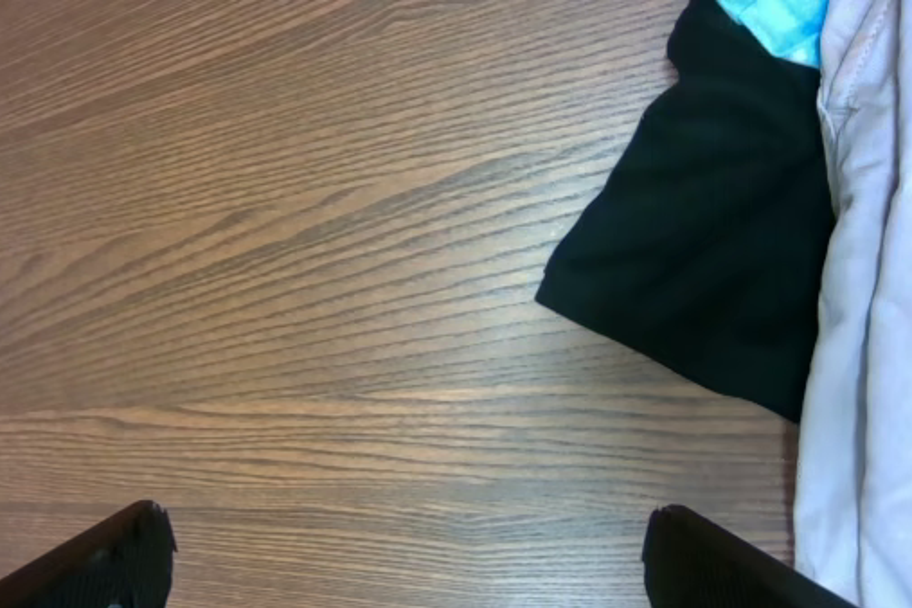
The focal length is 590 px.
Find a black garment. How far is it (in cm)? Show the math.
Pixel: (686, 263)
Opposite edges: (662, 363), (809, 68)
Size in pixels = √((809 - 662)² + (363 - 68)²) = 330 px
Actual size ≈ 13.6 cm
Depth = focal length · actual size / size in pixels = 590 · 13.6 / 330 = 24.3 cm
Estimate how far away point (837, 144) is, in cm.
22.4
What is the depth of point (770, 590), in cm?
6.4
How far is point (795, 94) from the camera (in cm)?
23.7
